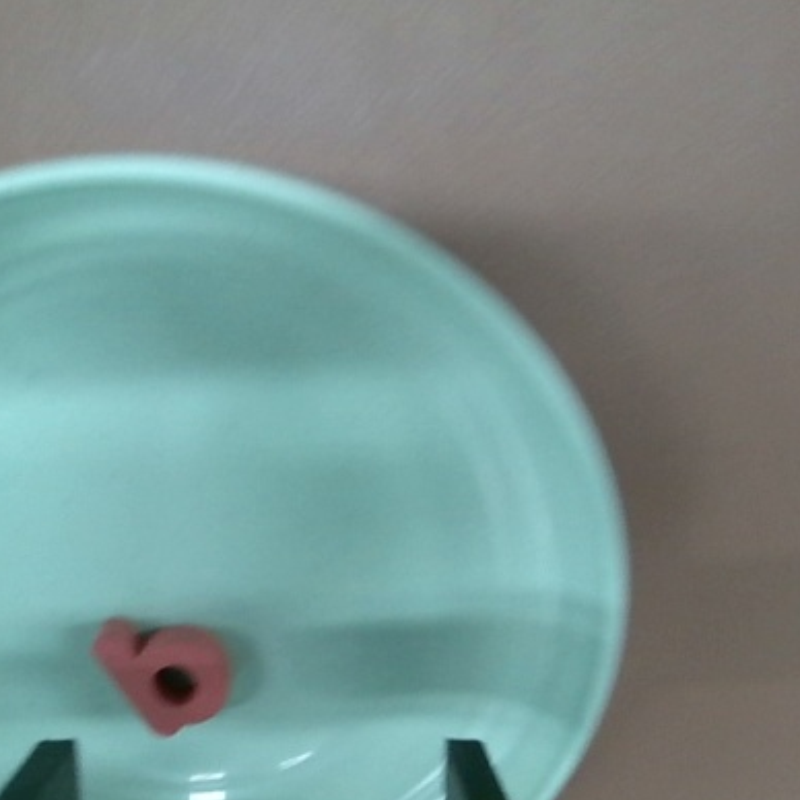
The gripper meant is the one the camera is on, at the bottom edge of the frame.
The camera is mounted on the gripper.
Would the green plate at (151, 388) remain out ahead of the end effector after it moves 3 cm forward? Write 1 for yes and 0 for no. 0
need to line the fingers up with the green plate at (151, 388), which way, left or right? From what I can see, left.
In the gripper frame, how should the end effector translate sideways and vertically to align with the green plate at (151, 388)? Go 2.4 cm to the left and 7.8 cm up.
